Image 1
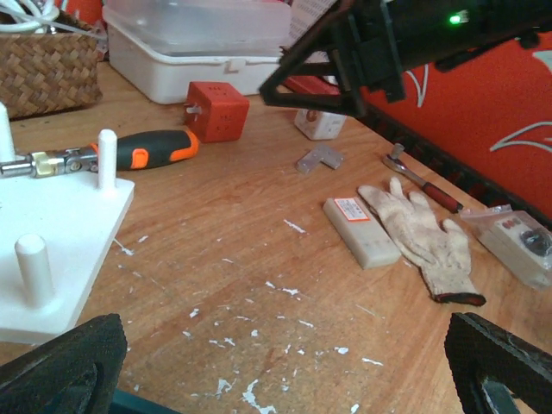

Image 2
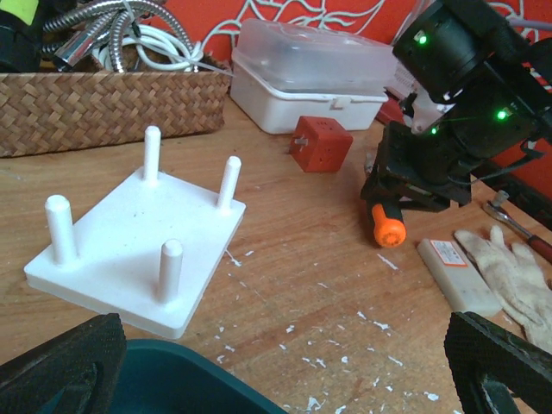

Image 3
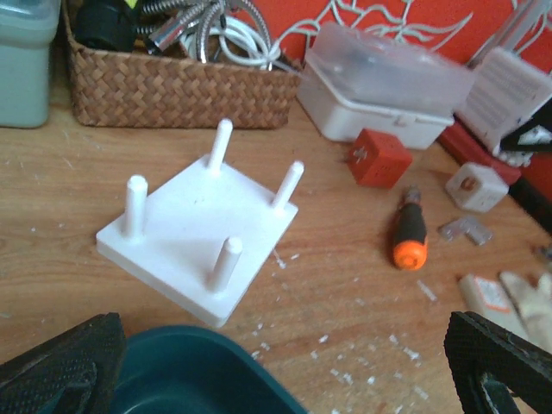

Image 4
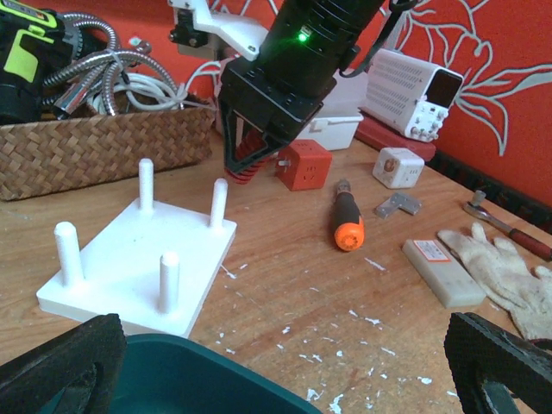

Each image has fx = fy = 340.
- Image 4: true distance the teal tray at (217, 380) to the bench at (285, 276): 16.8 centimeters
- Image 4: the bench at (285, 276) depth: 35.2 centimeters
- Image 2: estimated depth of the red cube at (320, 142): 44.3 centimeters
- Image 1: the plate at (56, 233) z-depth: 25.4 centimeters
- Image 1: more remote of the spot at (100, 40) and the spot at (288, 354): the spot at (100, 40)
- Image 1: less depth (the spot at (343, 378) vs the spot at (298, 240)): the spot at (343, 378)
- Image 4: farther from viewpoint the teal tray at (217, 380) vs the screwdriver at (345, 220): the screwdriver
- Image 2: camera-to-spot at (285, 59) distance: 46.3 centimeters
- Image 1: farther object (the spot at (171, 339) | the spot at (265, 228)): the spot at (265, 228)
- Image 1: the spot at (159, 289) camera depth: 26.5 centimeters
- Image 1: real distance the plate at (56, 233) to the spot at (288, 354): 20.1 centimeters
